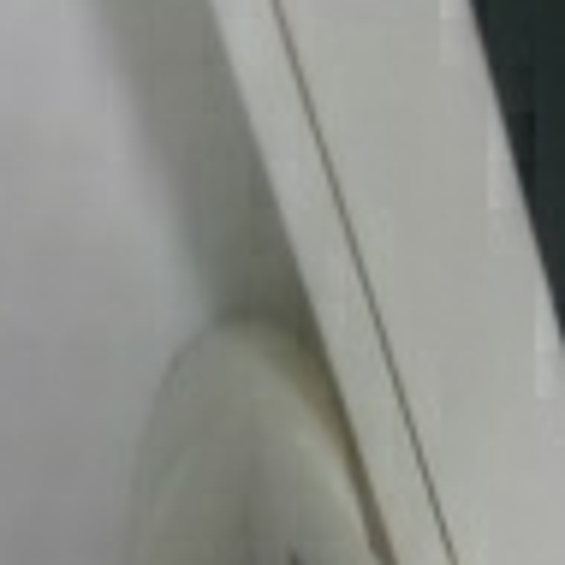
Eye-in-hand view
- Please verify whether the lens is less than 100 mm from the surface at [110, 526].
A. No
B. Yes
- A
- What's the depth of the surface at [20, 556] in this frame?
A. 85 mm
B. 455 mm
C. 148 mm
D. 260 mm
- C
- Between the surface at [20, 556] and the surface at [252, 199], how far is it?
A. 127 mm
B. 79 mm
C. 205 mm
D. 49 mm
- D
- From the surface at [50, 407], how far is the surface at [484, 306]?
A. 67 mm
B. 37 mm
- A
- In this picture, how far from the camera is the surface at [270, 431]?
A. 54 mm
B. 117 mm
C. 255 mm
- B
- closest to cam between the surface at [484, 306] and the surface at [50, 407]?
A. the surface at [50, 407]
B. the surface at [484, 306]
- B
- If you stretched a string from the surface at [169, 121] straight to the surface at [270, 431], how long would it be?
A. 64 mm
B. 37 mm
- B
